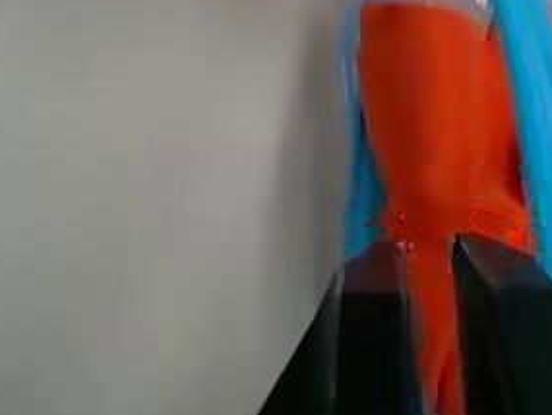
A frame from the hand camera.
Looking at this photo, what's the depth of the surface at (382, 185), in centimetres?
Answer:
Somewhere near 16.4 centimetres.
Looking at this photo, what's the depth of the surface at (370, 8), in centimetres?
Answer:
Somewhere near 17.6 centimetres.
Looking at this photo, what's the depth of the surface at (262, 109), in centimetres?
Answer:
Somewhere near 20.3 centimetres.
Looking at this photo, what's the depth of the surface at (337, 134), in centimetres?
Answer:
Somewhere near 20.0 centimetres.
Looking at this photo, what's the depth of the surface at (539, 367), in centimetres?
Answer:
Somewhere near 6.4 centimetres.
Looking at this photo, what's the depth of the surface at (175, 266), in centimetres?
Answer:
Somewhere near 17.4 centimetres.
